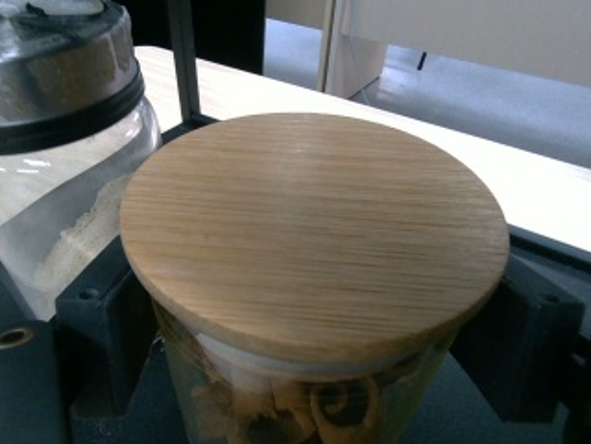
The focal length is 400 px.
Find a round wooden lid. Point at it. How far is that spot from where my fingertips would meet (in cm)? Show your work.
Where the fingertips would meet: pixel (290, 246), depth ~ 11.2 cm
Round wooden lid: pixel (314, 222), depth ~ 6.6 cm
Ahead = object depth - fingertip depth = 6.6 - 11.2 = -4.6 cm
Right of the fingertips ~ 0.0 cm
Down from the fingertips ~ -0.7 cm
Distance = sqrt(ahead**2 + right**2 + down**2) = sqrt((-4.6)**2 + 0.0**2 + (-0.7)**2) = 4.7 cm
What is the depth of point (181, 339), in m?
0.06
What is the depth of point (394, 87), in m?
1.84
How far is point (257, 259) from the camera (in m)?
0.06
